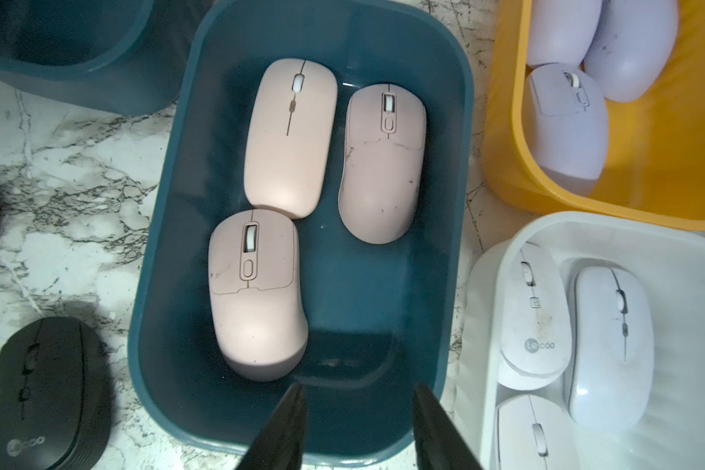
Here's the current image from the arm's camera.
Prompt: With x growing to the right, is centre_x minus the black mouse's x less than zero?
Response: No.

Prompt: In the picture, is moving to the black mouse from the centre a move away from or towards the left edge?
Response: Towards.

